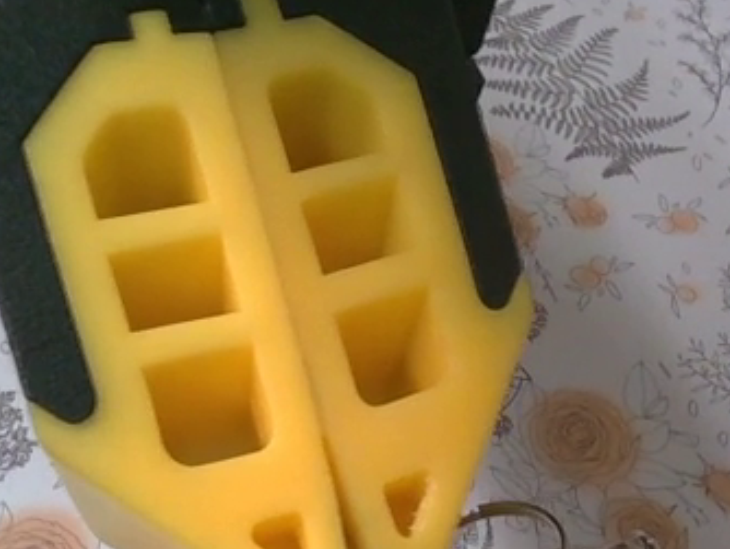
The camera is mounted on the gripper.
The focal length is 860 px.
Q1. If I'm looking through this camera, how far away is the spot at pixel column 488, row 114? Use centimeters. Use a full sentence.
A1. The spot at pixel column 488, row 114 is at a depth of 42.3 cm.

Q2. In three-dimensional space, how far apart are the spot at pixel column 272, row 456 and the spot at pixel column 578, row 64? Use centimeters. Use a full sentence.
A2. The vector from the spot at pixel column 272, row 456 to the spot at pixel column 578, row 64 has a length of 41.2 cm.

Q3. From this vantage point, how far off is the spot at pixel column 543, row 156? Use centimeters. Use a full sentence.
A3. In camera coordinates, the spot at pixel column 543, row 156 has a depth of 40.6 cm.

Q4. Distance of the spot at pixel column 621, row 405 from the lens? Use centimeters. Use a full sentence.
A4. The depth of the spot at pixel column 621, row 405 is 31.6 cm.

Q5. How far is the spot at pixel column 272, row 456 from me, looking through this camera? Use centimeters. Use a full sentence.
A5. By my estimate, the spot at pixel column 272, row 456 is 7.9 cm from the camera.

